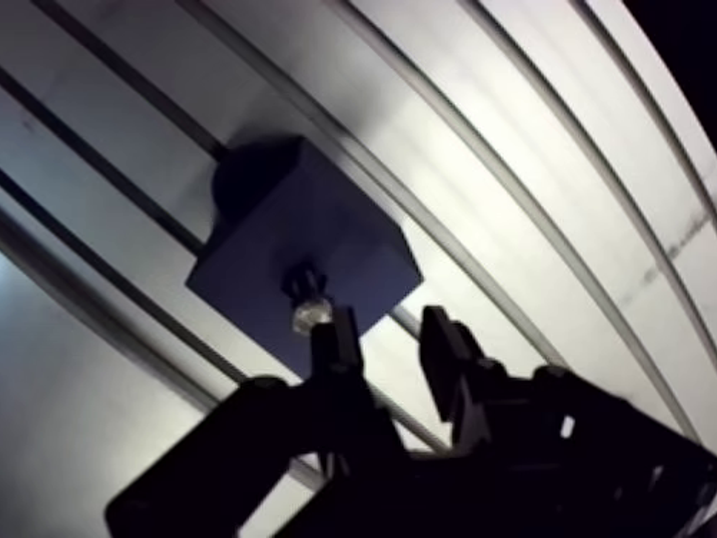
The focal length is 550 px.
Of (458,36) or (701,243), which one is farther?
(701,243)

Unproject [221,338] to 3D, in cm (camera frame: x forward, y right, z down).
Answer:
(32.2, -8.2, 4.2)

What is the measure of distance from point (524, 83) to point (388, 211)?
0.104 meters

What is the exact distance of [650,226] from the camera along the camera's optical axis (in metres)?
0.314

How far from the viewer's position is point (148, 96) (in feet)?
0.877

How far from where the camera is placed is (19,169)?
0.270 m

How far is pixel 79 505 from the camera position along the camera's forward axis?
0.363m

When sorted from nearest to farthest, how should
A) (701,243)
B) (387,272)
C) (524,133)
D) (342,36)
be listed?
(387,272) < (342,36) < (524,133) < (701,243)

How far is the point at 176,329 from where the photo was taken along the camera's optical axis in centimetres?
32.3

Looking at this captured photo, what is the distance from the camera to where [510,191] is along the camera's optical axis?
12.03 inches

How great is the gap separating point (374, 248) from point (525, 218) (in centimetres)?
11.9

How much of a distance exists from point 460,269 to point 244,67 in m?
0.164

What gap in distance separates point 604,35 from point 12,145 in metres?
0.347

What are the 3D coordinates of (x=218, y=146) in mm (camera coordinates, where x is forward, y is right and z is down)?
(282, -74, -66)

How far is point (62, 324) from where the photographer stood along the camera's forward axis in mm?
297

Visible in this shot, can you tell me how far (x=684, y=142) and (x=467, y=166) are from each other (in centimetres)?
14.8

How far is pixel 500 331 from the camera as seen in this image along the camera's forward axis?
1.097 feet

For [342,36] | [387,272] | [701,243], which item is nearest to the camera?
[387,272]

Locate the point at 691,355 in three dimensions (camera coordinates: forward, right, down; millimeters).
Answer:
(358, 255, 63)

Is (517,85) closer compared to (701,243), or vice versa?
(517,85)

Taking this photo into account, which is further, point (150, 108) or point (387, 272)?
point (150, 108)

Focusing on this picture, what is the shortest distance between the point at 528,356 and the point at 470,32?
203mm

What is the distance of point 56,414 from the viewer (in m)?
0.325
